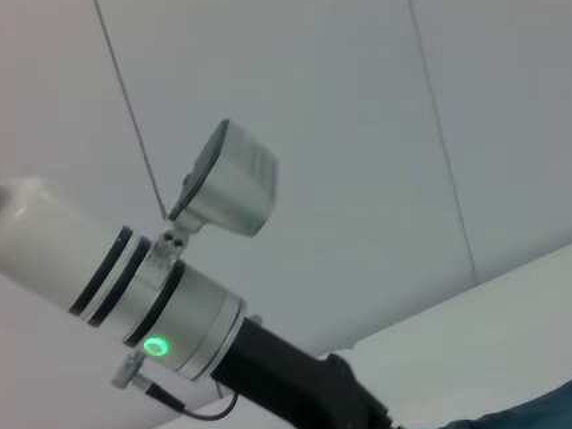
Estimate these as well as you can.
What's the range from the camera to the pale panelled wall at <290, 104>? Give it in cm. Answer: Around 95.0 cm
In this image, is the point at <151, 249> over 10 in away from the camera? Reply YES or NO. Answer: YES
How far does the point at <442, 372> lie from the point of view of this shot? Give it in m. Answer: Around 0.790 m
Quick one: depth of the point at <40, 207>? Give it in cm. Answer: Around 46.3 cm
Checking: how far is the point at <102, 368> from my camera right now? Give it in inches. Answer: Around 34.2 in
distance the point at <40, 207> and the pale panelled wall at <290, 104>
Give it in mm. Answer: Around 522 mm
